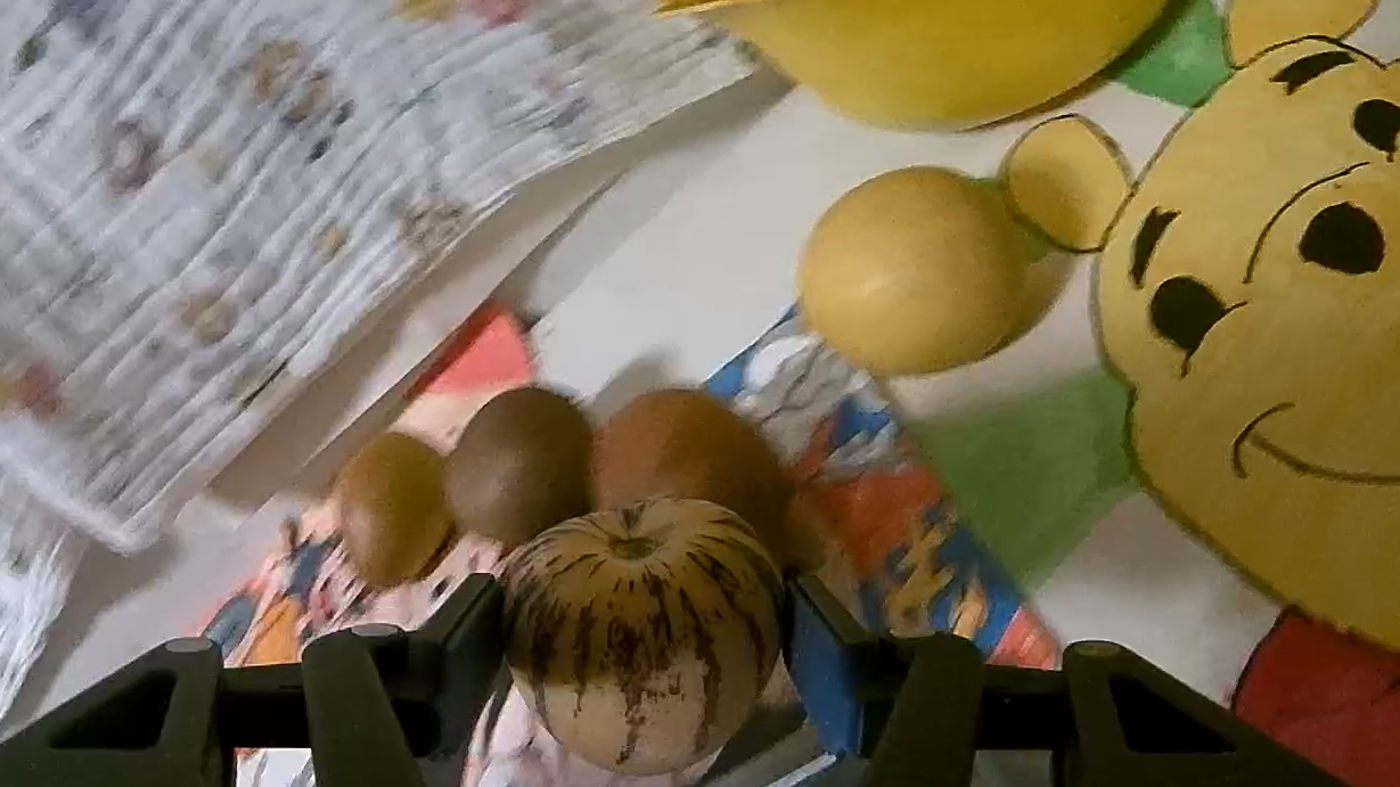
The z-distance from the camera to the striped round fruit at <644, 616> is 0.12m.
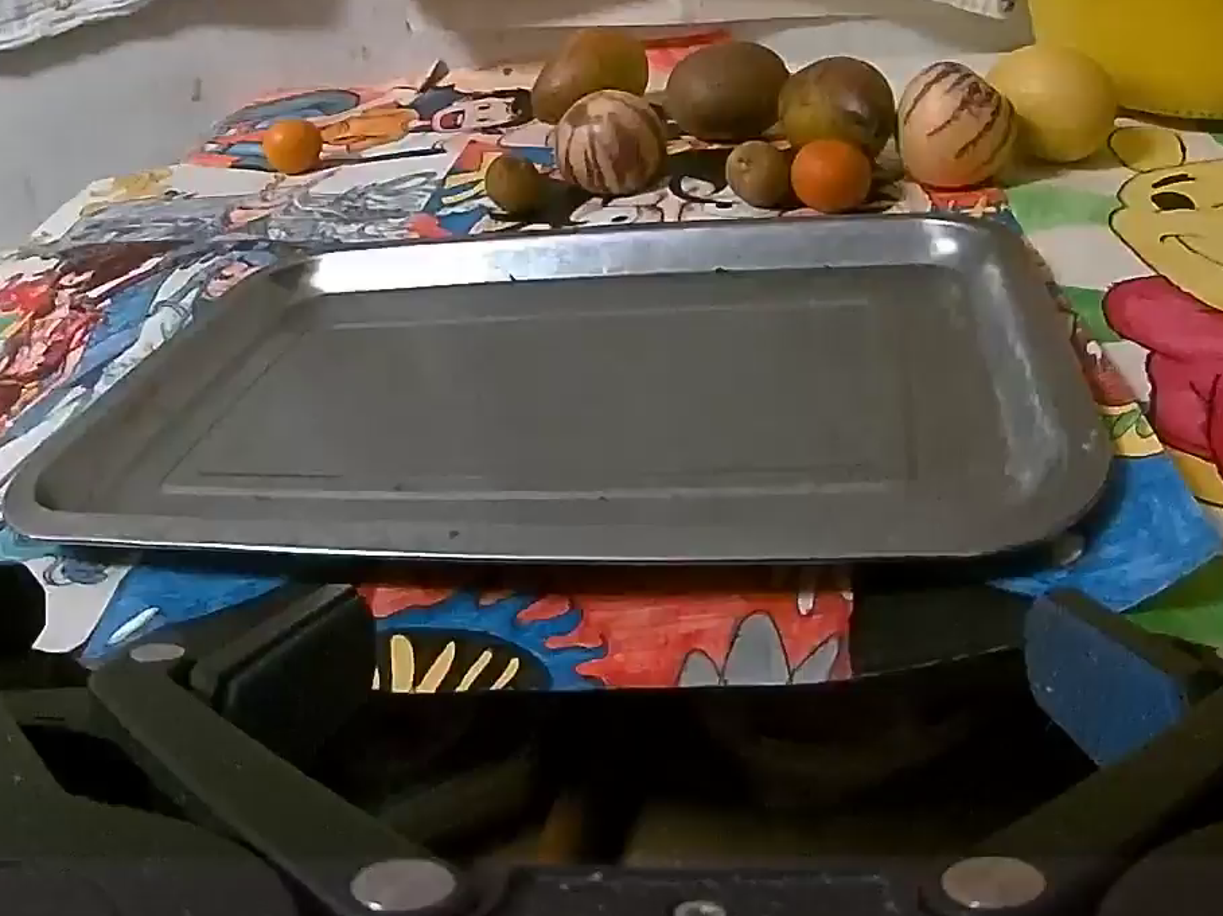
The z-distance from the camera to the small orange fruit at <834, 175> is 0.40m.
